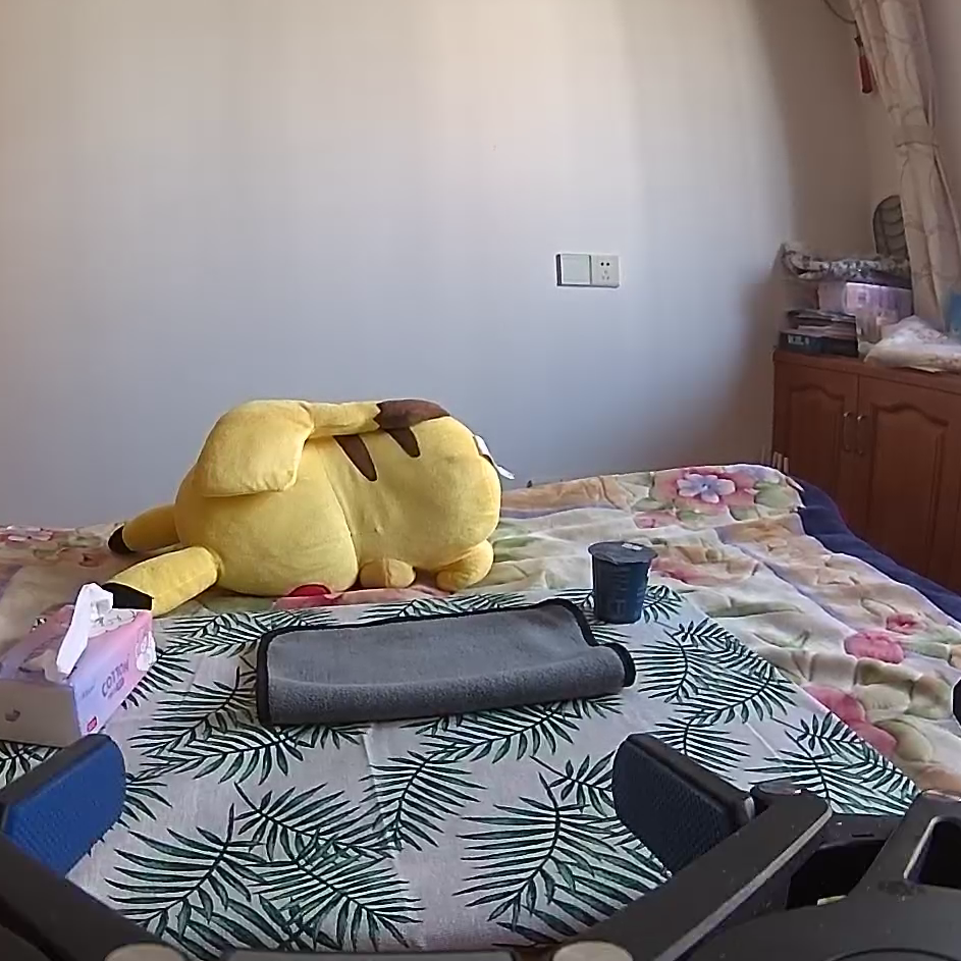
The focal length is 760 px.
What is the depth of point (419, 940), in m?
0.316
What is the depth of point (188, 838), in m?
0.401
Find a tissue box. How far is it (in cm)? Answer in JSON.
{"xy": [23, 703], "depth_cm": 48.3}
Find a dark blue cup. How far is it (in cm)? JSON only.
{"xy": [619, 561], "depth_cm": 65.9}
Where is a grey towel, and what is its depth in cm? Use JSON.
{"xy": [539, 652], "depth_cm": 59.5}
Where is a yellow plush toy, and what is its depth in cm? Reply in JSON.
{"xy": [335, 496], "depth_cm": 82.0}
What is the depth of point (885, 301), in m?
1.466
